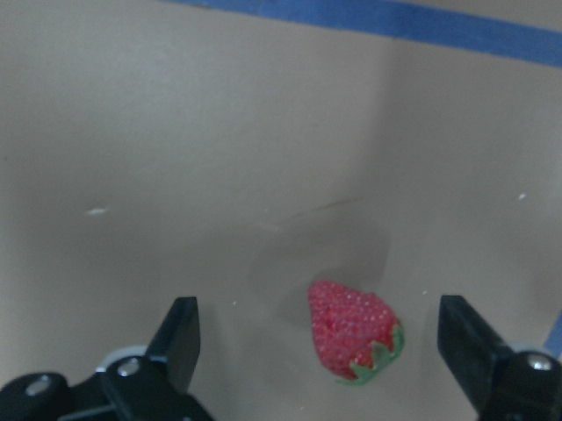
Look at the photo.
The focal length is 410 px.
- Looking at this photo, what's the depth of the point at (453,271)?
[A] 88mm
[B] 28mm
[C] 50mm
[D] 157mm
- D
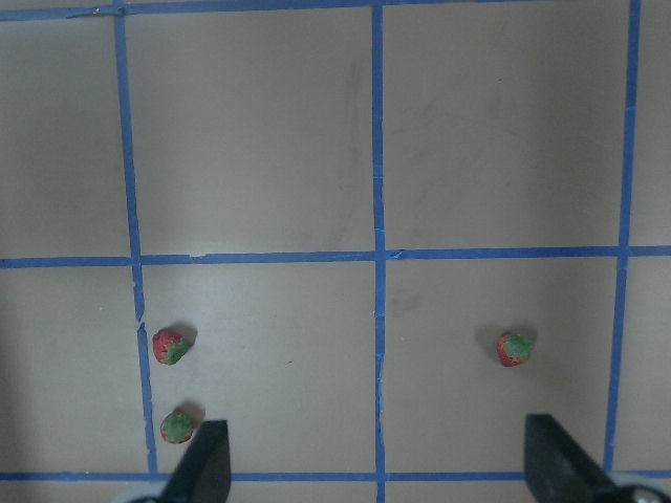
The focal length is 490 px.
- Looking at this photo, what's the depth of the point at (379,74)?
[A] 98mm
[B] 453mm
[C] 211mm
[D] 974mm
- B
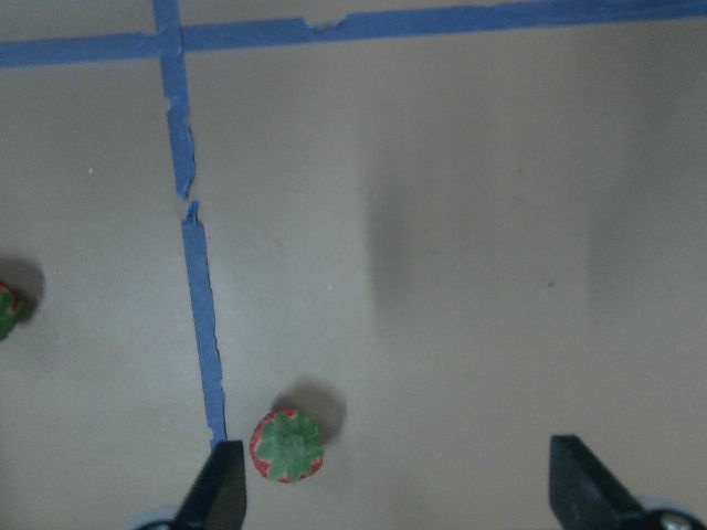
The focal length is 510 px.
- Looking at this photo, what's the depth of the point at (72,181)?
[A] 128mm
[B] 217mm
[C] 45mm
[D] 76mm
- B
